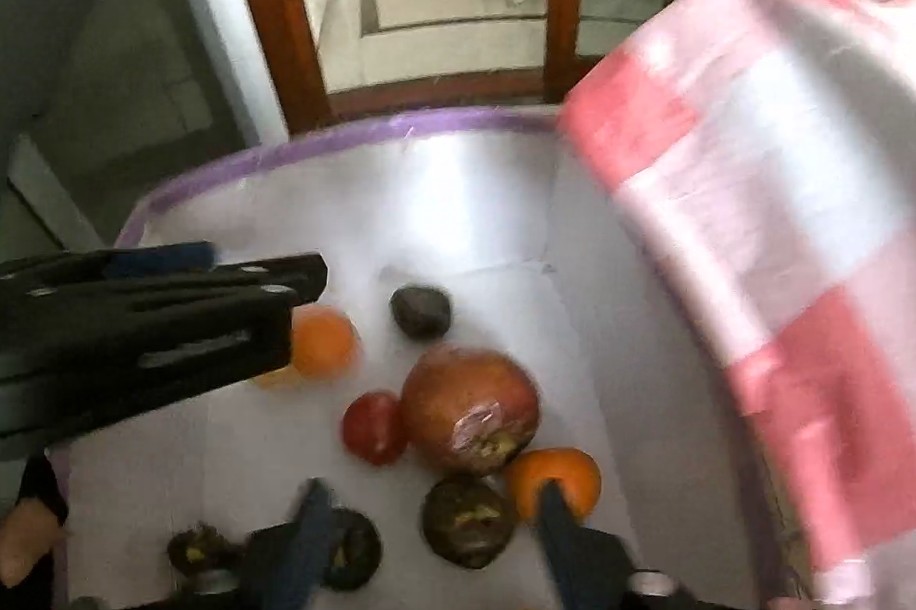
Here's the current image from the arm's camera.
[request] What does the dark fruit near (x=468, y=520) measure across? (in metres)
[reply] Just about 0.044 metres.
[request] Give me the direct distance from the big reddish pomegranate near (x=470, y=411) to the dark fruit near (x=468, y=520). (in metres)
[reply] My estimate is 0.050 metres.
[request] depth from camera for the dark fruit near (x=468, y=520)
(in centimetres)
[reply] Around 20.7 centimetres.
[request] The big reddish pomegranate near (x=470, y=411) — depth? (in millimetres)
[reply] It's roughly 205 millimetres from the lens.
